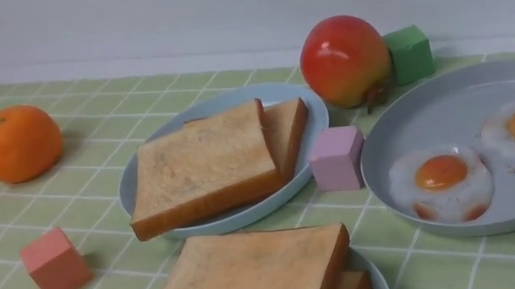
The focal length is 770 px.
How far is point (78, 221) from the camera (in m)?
0.658
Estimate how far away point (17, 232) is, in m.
0.672
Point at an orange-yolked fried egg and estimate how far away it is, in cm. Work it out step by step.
Pixel: (438, 176)
Endpoints: (390, 184), (493, 184)
Span in the image = 493 - 390 = 103 px
Real span ~ 7.5 cm
Distance from the camera = focal length * real span / span in the image = 770 * 7.5 / 103 = 56.1 cm
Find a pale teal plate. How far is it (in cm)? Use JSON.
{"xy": [273, 93], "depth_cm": 69.0}
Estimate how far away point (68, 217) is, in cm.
66.7
